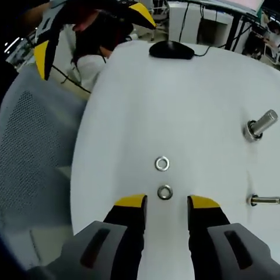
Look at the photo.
depth from camera for the spot at (x=246, y=158)
Tell me briefly.
Answer: Roughly 5.2 inches from the viewpoint.
Camera-to-chunky large bolt at (x=259, y=125) range? Tell me briefly.
Answer: Estimated at 4.3 inches.
camera-to-spot at (x=127, y=62) minus camera-to-spot at (x=171, y=147)? Answer in a sentence.
Answer: Depth difference is 3.9 inches.
From this vantage point, how far off is the spot at (x=60, y=180)? Answer in a sentence.
Answer: I'd say 6.7 inches.
Checking: how far is the spot at (x=165, y=157) from my camera right now? Answer in a sentence.
Answer: The spot at (x=165, y=157) sits about 6.2 inches away.
distance from camera to the spot at (x=162, y=173)? Tell me briefly.
Answer: About 5.9 inches.
How far back from the lens is the spot at (x=86, y=235)? Answer in a sentence.
Answer: That's 1.8 inches.
